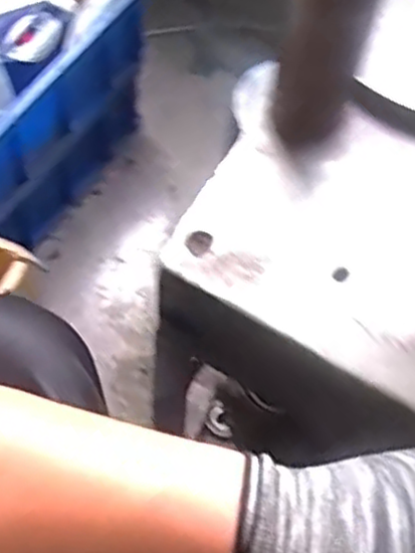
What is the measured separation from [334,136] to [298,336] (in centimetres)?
17.8

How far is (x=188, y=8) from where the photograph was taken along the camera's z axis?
4.275 feet

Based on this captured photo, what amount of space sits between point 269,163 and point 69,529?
1.134ft

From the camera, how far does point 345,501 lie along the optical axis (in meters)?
0.370

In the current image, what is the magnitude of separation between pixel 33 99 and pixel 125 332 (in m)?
0.342

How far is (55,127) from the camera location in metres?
0.884

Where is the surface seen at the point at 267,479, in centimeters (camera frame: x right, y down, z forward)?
(2.6, 9.4, 37.8)

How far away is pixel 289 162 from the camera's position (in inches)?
23.97

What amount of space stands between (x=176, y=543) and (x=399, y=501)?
0.101 meters

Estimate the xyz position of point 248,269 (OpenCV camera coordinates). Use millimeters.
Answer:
(29, -7, 545)

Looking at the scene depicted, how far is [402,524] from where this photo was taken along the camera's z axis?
353 mm

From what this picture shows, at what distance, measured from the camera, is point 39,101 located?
81.6 cm

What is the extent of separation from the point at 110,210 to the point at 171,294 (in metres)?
0.450

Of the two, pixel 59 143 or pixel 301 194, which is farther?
pixel 59 143

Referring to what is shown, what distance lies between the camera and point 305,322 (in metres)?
0.541

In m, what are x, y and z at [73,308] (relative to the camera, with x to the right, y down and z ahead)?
(-0.185, 0.043, 1.005)

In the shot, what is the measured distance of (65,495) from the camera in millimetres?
352

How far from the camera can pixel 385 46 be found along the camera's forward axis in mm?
615

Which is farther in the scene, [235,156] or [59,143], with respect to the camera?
[59,143]

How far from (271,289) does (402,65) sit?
23.0 centimetres
